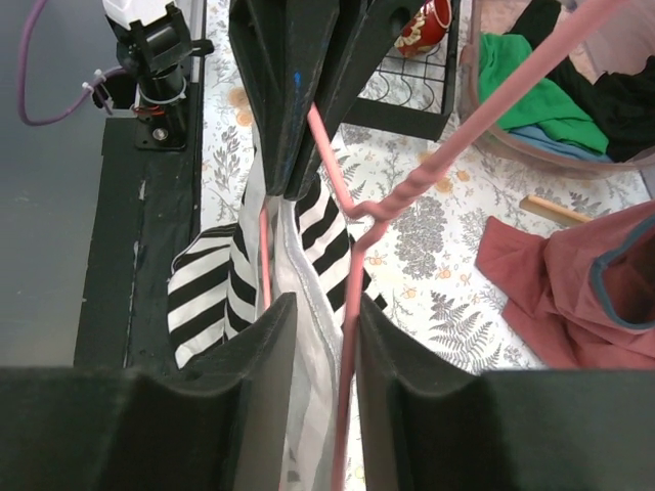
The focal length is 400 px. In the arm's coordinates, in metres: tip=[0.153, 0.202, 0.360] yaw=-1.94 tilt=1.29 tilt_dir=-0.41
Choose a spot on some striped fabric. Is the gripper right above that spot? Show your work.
Striped fabric: pixel (212, 285)
Going straight down, the gripper lands at: (284, 387)
Gap right in the image ≈ -0.091 m
Gap up in the image ≈ 0.111 m
Image right, in the arm's axes = (cos(yaw), sin(yaw)) = (cos(-1.94), sin(-1.94)) = (-0.361, -0.933)
Image up, in the arm's axes = (-sin(yaw), cos(yaw)) = (0.933, -0.361)
Move = gap right · image right + gap up · image up = -0.091 · (-0.361, -0.933) + 0.111 · (0.933, -0.361) = (0.136, 0.045) m
New position = tip + move = (0.153, 0.202) + (0.136, 0.045) = (0.289, 0.247) m
Distance to move = √(0.136² + 0.045²) = 0.143 m
Lined up (within 0.02 m)? 0.143 ≥ 0.02, so no
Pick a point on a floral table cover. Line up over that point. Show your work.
Floral table cover: pixel (442, 301)
Going straight down, the gripper lands at: (284, 387)
Gap right in the image ≈ 0.203 m
Gap up in the image ≈ 0.113 m
Image right, in the arm's axes = (cos(yaw), sin(yaw)) = (cos(-1.94), sin(-1.94)) = (-0.361, -0.933)
Image up, in the arm's axes = (-sin(yaw), cos(yaw)) = (0.933, -0.361)
Move = gap right · image right + gap up · image up = 0.203 · (-0.361, -0.933) + 0.113 · (0.933, -0.361) = (0.032, -0.230) m
New position = tip + move = (0.153, 0.202) + (0.032, -0.230) = (0.185, -0.028) m
Distance to move = √(0.032² + (-0.230)²) = 0.232 m
Lined up already (within 0.02 m)? 0.232 ≥ 0.02, so no
